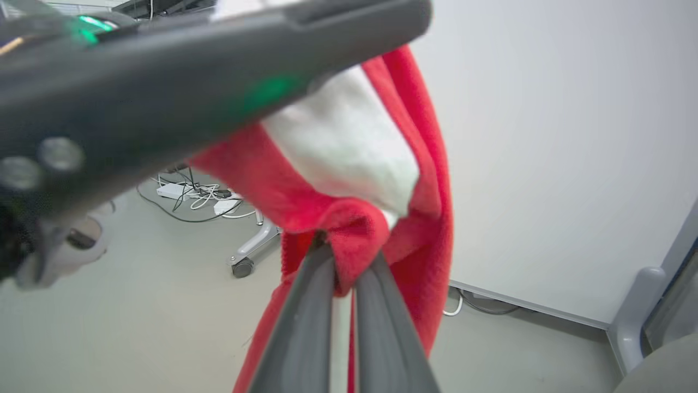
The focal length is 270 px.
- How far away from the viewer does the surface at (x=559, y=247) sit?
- 53.7 cm
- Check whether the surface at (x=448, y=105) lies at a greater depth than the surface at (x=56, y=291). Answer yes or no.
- No
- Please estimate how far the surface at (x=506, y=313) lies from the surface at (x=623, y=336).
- 23.1 cm
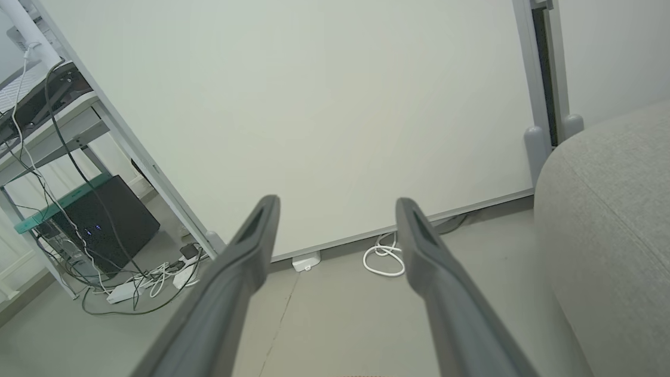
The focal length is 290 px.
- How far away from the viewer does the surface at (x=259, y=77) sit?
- 68.2 cm
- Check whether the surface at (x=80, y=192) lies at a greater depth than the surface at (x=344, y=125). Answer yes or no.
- Yes
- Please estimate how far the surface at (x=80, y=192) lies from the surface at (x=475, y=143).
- 200.7 cm
